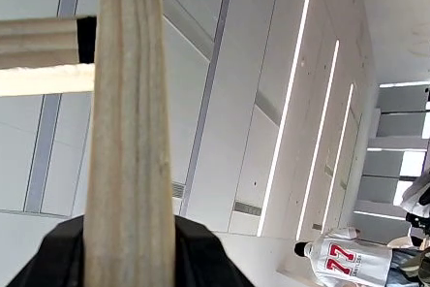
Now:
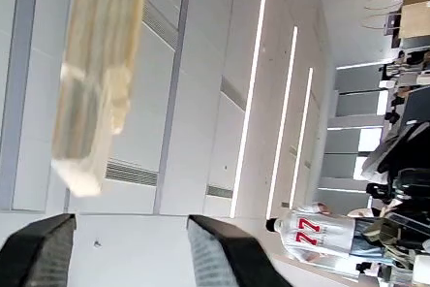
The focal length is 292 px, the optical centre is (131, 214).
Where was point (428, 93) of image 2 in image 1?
out of view
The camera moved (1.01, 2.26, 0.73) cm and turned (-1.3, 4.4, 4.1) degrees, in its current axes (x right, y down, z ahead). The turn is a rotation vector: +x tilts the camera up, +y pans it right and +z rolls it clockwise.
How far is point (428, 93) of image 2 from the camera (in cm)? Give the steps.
Same point in image 1: out of view, so can't triangulate
Depth by eye ≈ 62.9 cm
